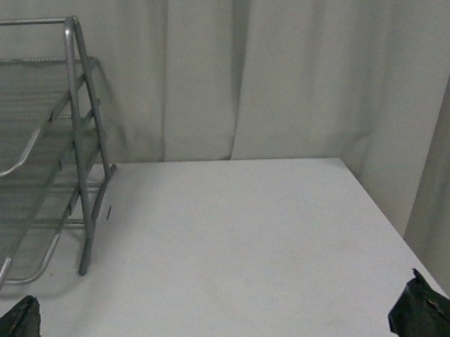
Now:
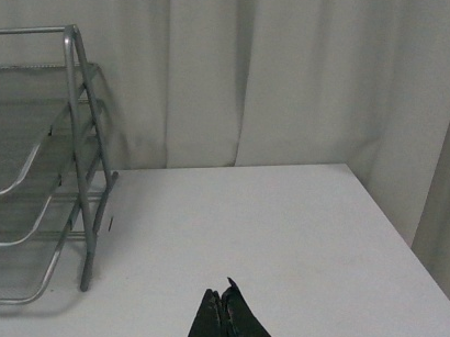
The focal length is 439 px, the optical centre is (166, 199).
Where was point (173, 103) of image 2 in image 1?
[171, 96]
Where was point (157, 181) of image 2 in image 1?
[154, 173]
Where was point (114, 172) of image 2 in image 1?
[113, 165]
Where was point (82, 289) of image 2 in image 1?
[81, 273]
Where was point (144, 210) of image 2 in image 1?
[141, 200]
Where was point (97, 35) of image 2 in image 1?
[96, 29]
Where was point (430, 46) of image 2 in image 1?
[420, 41]
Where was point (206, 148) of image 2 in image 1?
[203, 141]
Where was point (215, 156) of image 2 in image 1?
[211, 149]
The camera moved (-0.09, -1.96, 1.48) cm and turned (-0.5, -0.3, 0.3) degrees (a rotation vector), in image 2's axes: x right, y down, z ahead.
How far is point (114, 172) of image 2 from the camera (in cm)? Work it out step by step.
Same point in image 1: (113, 165)
Lens distortion: small
Corrected for the turn = (113, 165) rotated by (0.5, 0.3, -0.3) degrees = (115, 161)
Parallax in y = 161 - 172 = -11 px
Pixels from centre = 161 - 199 = -38 px
Depth = (focal length · move down - pixels from centre · move ahead) / parallax = (439 · (-1.96) - (-38) · 1.48) / (-11) = (-860.44 - (-56.24)) / (-11) = -804.2 / (-11) = 73.1 cm
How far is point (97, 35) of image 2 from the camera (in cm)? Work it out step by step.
Same point in image 1: (96, 29)
Lens distortion: small
Corrected for the turn = (96, 29) rotated by (0.5, 0.3, -0.3) degrees = (97, 25)
Parallax in y = 25 - 35 = -10 px
Pixels from centre = 25 - 199 = -174 px
Depth = (focal length · move down - pixels from centre · move ahead) / parallax = (439 · (-1.96) - (-174) · 1.48) / (-10) = (-860.44 - (-257.52)) / (-10) = -602.92 / (-10) = 60.3 cm
